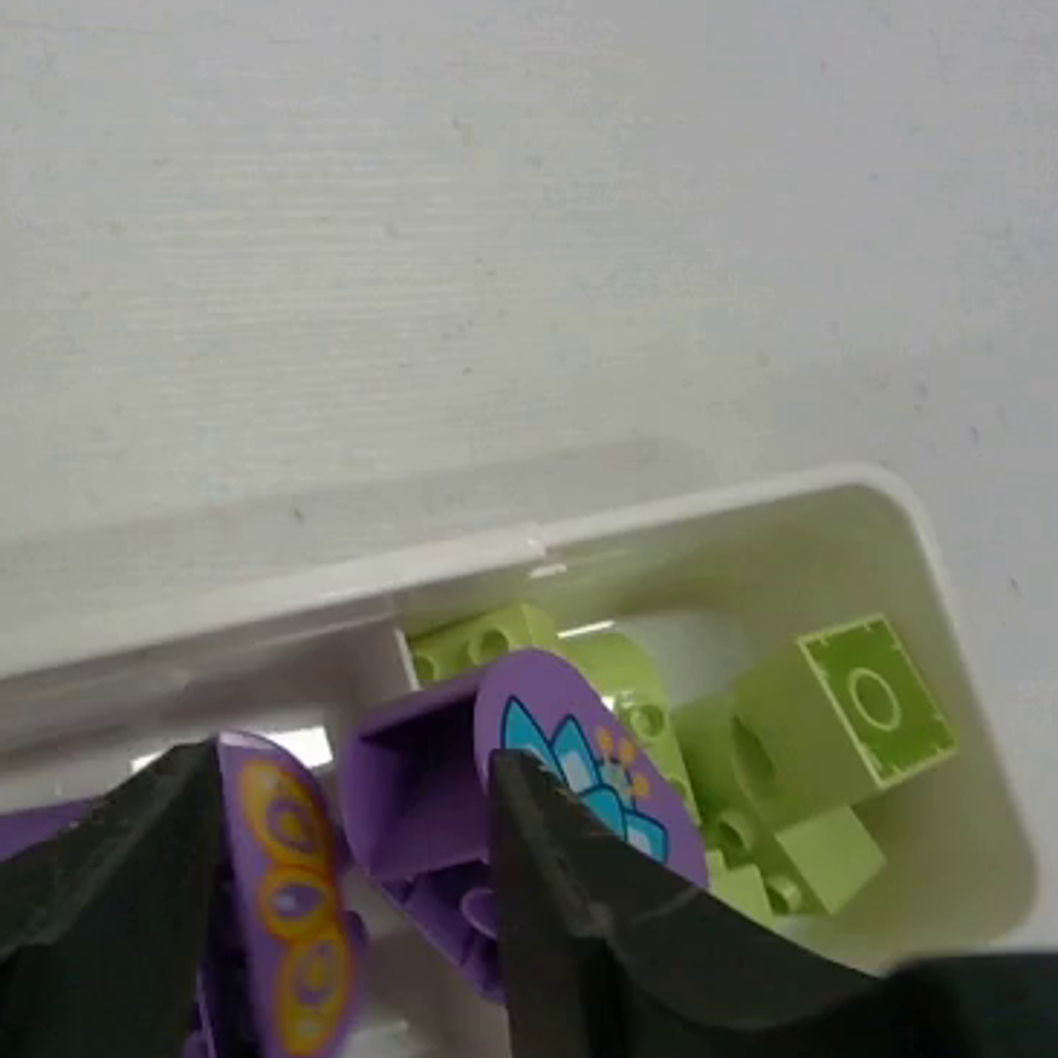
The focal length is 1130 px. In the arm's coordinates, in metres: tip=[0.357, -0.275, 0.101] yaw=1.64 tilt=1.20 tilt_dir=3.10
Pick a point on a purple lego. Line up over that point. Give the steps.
Purple lego: at (414, 764)
Where the gripper would land: (322, 808)
Error right in the image ≈ 0.016 m
Error up in the image ≈ 0.008 m
Image right, in the arm's axes = (cos(yaw), sin(yaw)) = (cos(1.64), sin(1.64)) = (-0.069, 0.998)
Image up, in the arm's axes = (-sin(yaw), cos(yaw)) = (-0.998, -0.069)
Move = error right · image right + error up · image up = 0.016 · (-0.069, 0.998) + 0.008 · (-0.998, -0.069) = (-0.009, 0.015) m
Goal = tip + move = (0.357, -0.275) + (-0.009, 0.015) = (0.348, -0.260) m
Distance to move = √((-0.009)² + 0.015²) = 0.017 m
Lined up before moving (within 0.02 m)? 0.017 < 0.02, so yes
